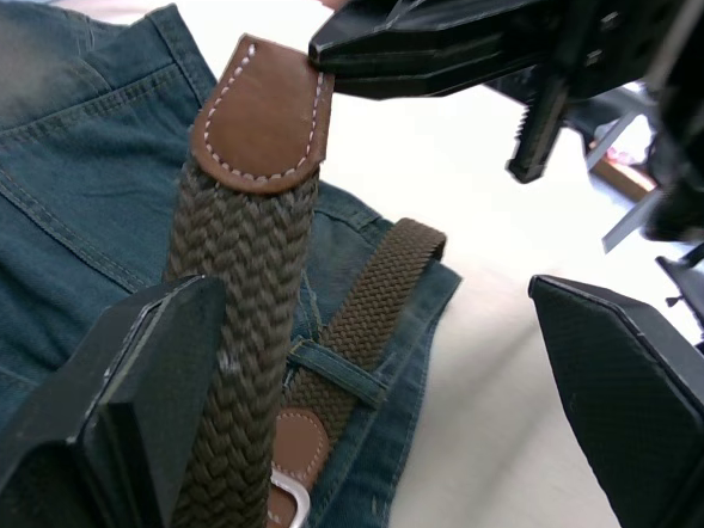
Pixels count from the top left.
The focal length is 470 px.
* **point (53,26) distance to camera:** 36 cm
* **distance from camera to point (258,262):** 11 cm
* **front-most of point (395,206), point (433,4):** point (433,4)
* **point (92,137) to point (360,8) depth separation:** 17 cm
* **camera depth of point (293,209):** 11 cm
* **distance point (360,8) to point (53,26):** 35 cm
